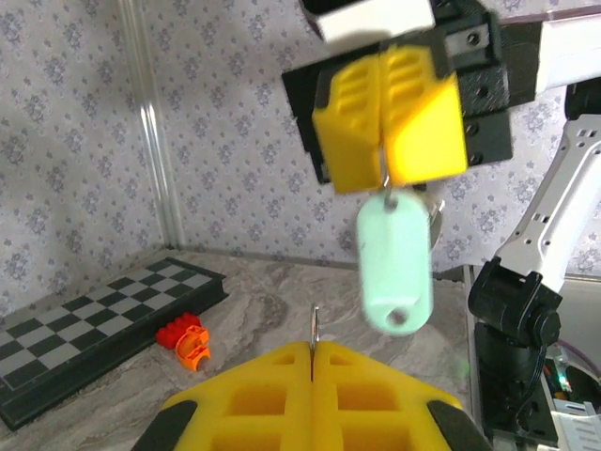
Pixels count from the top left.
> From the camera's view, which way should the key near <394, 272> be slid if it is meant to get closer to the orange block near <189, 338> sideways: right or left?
left
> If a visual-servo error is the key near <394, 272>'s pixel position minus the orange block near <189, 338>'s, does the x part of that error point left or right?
right
